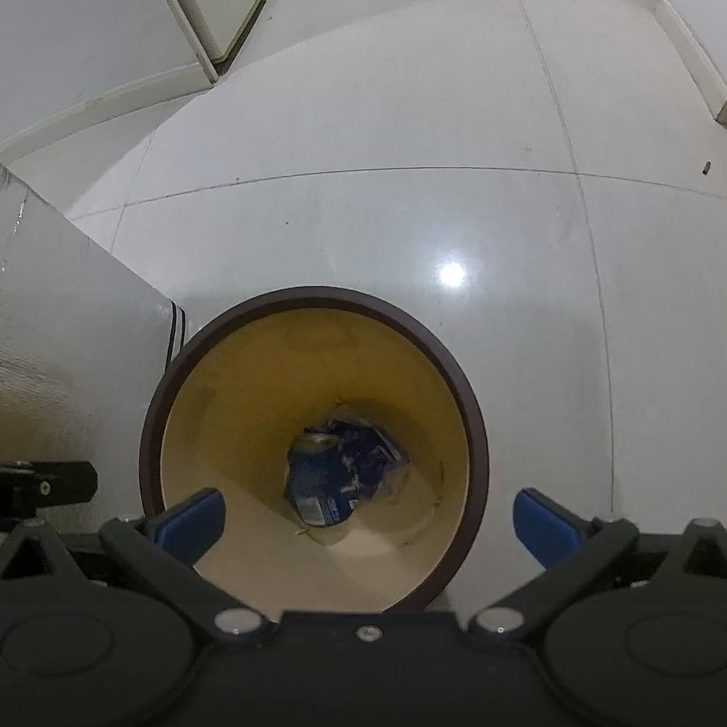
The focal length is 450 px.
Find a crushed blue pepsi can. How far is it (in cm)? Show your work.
Position in the image: (321, 489)
Endpoints: (299, 434), (334, 525)
Size in the image = √((334 - 299)² + (525 - 434)²) = 97 px
Physical size ≈ 11.9 cm
Depth = focal length · physical size / size in the image = 450 · 11.9 / 97 = 55.2 cm
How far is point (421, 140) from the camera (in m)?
0.65
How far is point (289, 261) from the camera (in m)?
0.62
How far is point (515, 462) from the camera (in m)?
0.52
